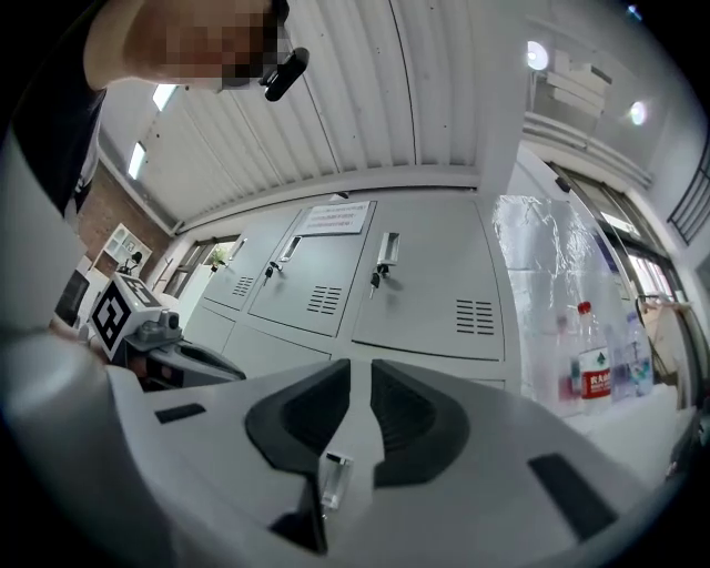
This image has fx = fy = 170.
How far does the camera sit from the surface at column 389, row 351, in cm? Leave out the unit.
26.3
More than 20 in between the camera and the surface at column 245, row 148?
Yes.
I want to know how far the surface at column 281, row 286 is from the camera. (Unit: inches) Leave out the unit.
15.9
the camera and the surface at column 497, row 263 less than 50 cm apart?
Yes.
